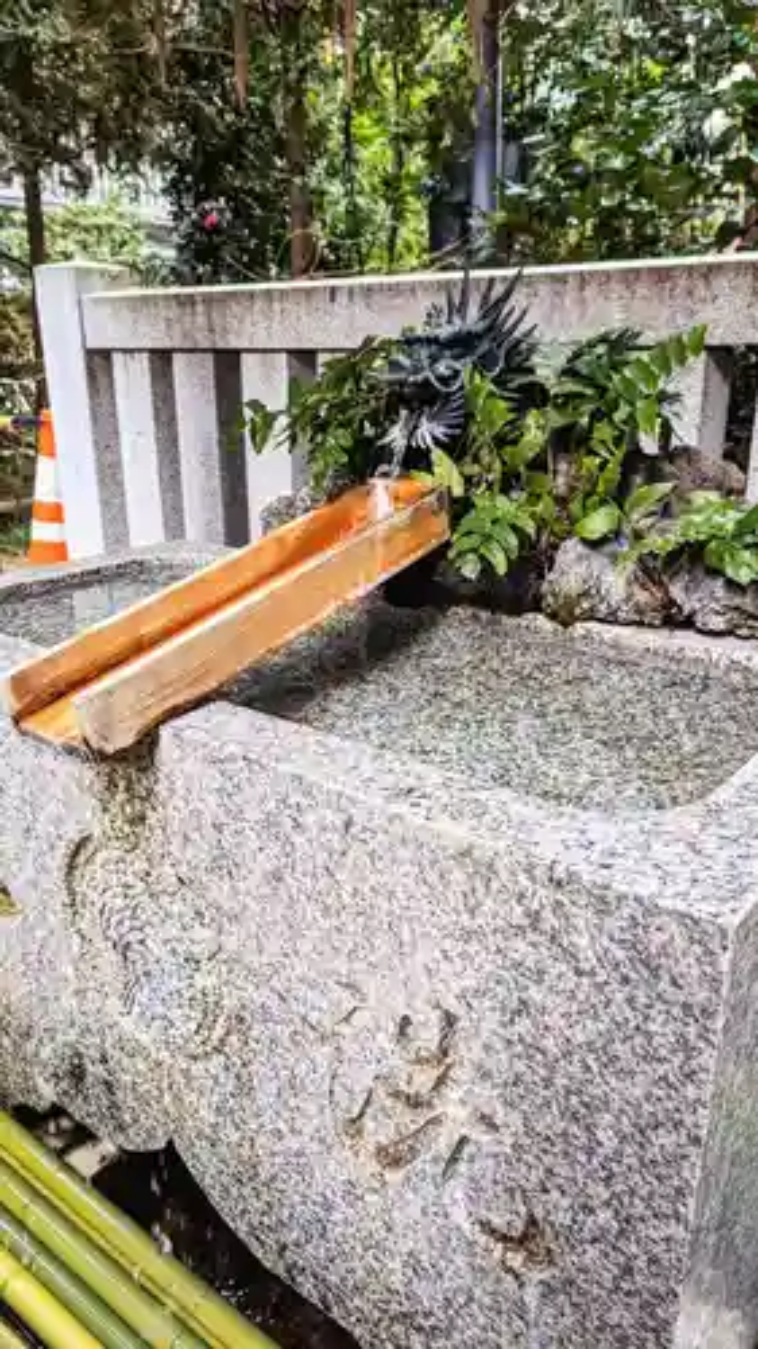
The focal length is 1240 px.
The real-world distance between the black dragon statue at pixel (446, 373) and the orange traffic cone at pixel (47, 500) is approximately 1.71 m.
